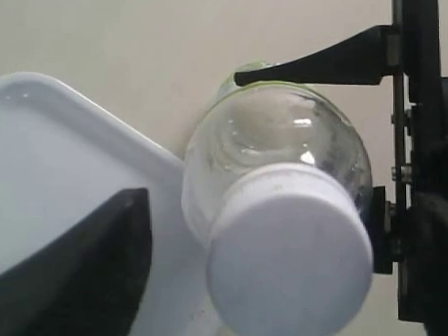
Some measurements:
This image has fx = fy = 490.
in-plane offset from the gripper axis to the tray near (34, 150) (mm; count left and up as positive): [148, -62]
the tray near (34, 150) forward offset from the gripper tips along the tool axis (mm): 165
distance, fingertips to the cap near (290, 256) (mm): 16
